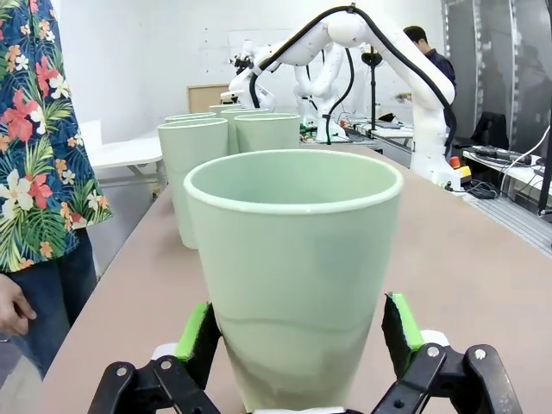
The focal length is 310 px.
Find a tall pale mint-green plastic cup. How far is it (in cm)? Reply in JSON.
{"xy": [296, 247], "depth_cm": 9.1}
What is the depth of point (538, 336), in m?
0.210
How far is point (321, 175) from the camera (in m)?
0.153
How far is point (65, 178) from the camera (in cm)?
48.9
